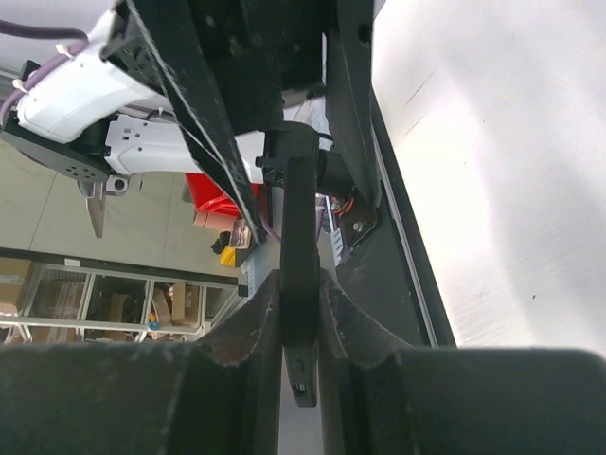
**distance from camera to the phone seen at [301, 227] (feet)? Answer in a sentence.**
The camera is separated from the phone seen at [301, 227] by 0.4 feet.

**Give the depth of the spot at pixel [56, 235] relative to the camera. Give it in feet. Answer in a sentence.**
The z-distance from the camera to the spot at pixel [56, 235] is 8.0 feet.

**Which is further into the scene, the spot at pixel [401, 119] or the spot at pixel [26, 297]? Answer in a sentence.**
Between the spot at pixel [401, 119] and the spot at pixel [26, 297], the greater distance from the camera belongs to the spot at pixel [26, 297].

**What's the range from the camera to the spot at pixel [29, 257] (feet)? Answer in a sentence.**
From where the picture was taken, the spot at pixel [29, 257] is about 7.7 feet away.

